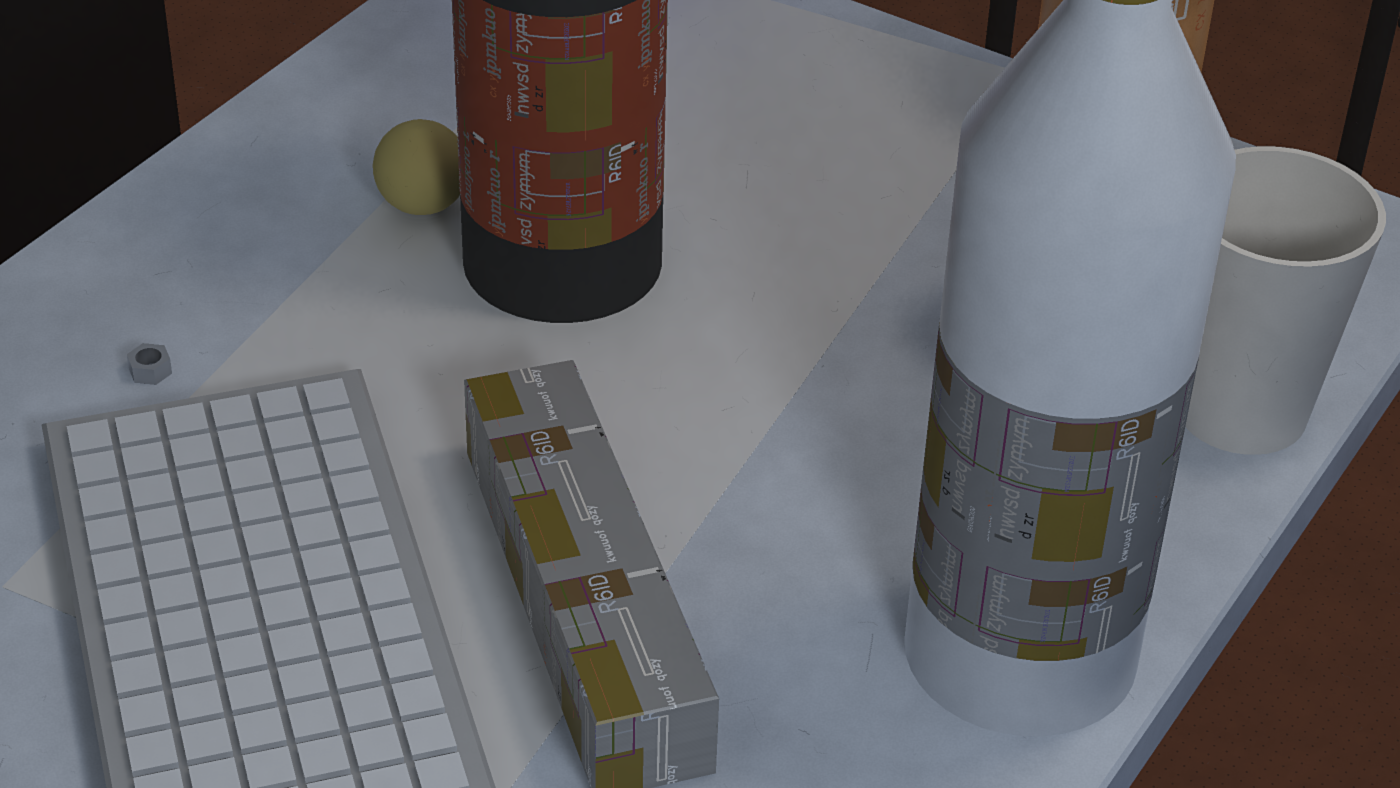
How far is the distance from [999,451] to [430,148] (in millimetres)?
377

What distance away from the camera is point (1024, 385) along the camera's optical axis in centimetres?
85.9

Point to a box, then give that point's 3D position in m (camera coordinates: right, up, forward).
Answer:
(590,581), at (-0.040, -0.068, 0.960)

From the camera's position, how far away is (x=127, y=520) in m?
1.012

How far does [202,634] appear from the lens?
38.11 inches

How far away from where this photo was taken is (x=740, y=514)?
104.9cm

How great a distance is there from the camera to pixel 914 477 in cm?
106.8

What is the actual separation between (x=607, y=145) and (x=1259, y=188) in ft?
0.870

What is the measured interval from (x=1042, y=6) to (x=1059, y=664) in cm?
37.1

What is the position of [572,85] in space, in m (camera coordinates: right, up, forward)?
(-0.051, 0.123, 1.055)

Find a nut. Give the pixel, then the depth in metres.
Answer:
(152, 358), 1.107 metres

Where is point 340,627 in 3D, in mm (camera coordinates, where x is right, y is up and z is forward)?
(-132, -86, 972)

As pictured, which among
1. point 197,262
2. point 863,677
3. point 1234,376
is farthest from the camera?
point 197,262

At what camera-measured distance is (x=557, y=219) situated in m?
1.098

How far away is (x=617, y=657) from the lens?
3.057 ft

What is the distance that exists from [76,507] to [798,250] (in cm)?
34.3

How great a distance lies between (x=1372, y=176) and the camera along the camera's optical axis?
2.782 metres

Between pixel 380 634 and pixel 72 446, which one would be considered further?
pixel 72 446

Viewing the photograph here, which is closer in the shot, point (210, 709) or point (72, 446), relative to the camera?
point (210, 709)
